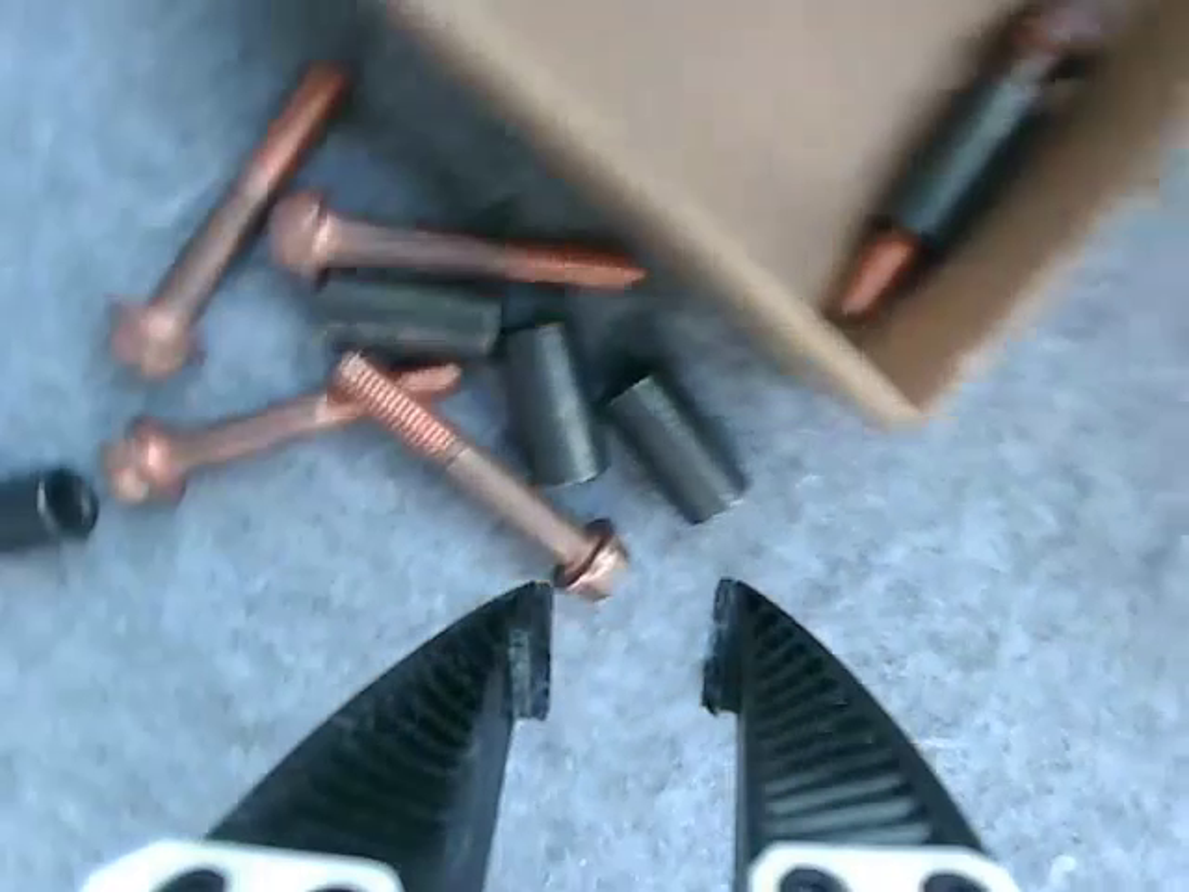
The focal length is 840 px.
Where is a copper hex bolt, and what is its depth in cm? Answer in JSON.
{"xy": [155, 342], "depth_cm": 16.5}
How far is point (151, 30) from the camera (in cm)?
16.6
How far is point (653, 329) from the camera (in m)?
0.183
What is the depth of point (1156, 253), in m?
0.186
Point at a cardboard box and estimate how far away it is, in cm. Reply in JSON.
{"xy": [745, 129], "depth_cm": 17.4}
